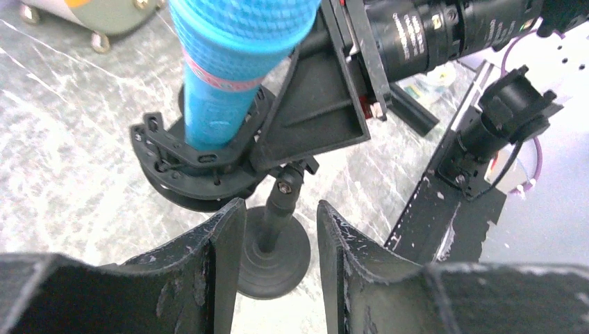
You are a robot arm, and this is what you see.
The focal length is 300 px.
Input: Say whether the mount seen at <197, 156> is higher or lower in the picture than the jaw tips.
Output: higher
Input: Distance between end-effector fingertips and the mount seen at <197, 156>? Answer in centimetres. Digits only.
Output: 6.6
